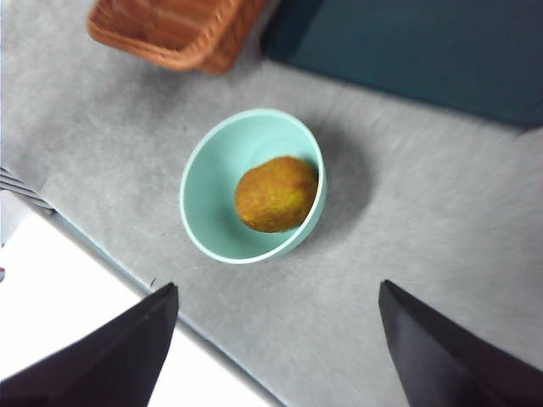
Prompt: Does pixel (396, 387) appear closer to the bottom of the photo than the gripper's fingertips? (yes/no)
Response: yes

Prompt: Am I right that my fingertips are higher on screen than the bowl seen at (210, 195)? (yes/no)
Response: no

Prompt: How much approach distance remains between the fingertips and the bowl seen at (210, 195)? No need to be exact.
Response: about 21 cm

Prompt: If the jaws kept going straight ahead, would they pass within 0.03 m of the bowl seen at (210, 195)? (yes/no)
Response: no

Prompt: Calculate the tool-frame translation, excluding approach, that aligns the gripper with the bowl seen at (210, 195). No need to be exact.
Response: left by 6 cm, then down by 4 cm

